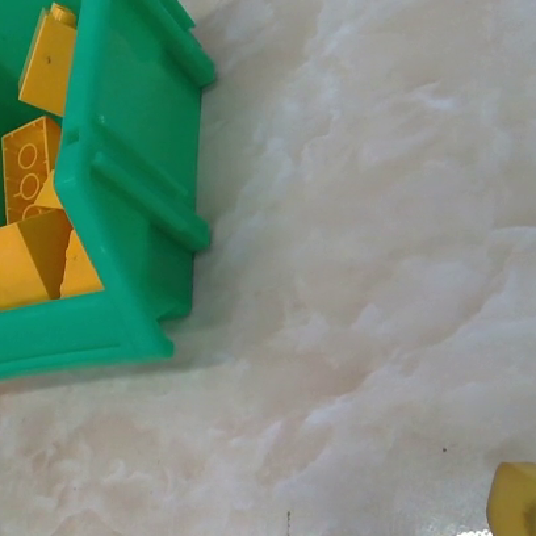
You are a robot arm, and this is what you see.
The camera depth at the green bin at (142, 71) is 197mm.
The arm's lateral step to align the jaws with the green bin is 35mm left.
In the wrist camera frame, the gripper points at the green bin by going up.
